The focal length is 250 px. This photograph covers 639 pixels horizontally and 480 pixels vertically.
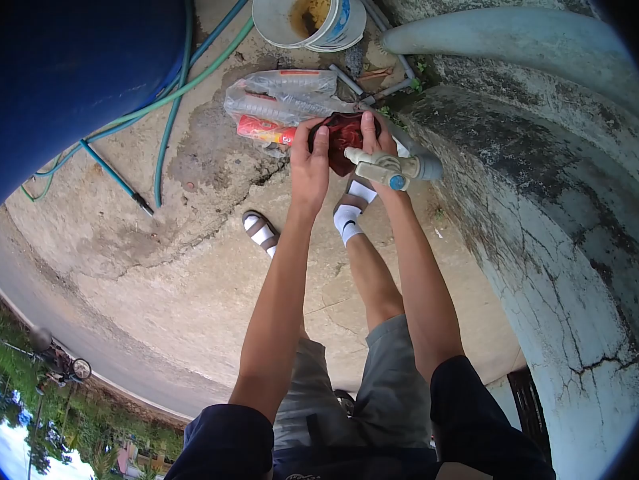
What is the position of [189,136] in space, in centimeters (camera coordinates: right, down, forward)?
(-46.2, -37.7, 73.7)

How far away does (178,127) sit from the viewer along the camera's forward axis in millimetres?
702

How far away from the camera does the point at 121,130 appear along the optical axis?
2.159 feet

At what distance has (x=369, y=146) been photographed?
13.45 inches

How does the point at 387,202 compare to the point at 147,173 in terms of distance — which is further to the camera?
the point at 147,173

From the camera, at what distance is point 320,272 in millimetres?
1109

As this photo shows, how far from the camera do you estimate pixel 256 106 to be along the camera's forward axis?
0.643 m

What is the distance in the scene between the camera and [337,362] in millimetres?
1747

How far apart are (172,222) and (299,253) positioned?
0.912 meters

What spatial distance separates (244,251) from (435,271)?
0.873 meters

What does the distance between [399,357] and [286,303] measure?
267 mm

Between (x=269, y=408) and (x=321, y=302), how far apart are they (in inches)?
40.42

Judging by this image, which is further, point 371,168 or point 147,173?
point 147,173

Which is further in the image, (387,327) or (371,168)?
(387,327)

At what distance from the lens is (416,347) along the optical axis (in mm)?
299

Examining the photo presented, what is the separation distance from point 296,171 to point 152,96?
698 mm

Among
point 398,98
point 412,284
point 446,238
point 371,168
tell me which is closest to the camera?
point 371,168

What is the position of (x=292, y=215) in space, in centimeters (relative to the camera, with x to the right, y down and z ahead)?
(-3.6, -3.2, 32.7)

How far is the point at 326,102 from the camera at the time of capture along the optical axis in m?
0.671

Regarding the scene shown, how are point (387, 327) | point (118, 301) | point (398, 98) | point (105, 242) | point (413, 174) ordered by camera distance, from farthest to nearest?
1. point (118, 301)
2. point (105, 242)
3. point (398, 98)
4. point (387, 327)
5. point (413, 174)

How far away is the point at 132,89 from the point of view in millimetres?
394

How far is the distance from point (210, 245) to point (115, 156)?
0.607 meters

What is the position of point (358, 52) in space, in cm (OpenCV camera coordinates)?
(13.0, -56.7, 57.5)
